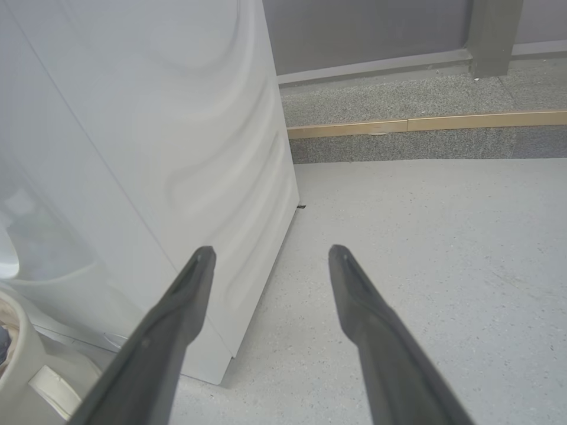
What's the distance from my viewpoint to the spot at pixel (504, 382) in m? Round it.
About 0.37 m
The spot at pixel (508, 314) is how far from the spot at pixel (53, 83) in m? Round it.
About 0.59 m
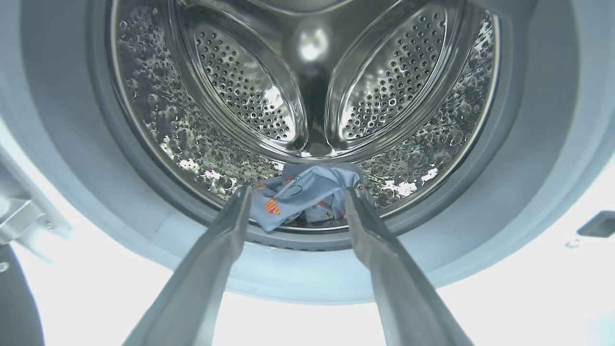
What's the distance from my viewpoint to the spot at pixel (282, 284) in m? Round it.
About 0.23 m
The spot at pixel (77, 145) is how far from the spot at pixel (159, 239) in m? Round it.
About 0.10 m
